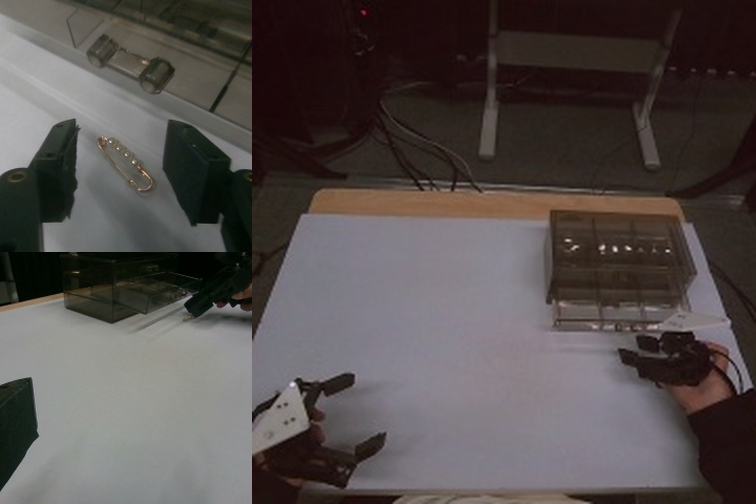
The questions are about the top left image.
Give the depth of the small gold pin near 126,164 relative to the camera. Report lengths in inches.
The camera is 4.8 inches from the small gold pin near 126,164.
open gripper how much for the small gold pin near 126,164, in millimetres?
About 12 millimetres across.
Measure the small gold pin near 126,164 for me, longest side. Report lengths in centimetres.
Estimated 3.9 centimetres.
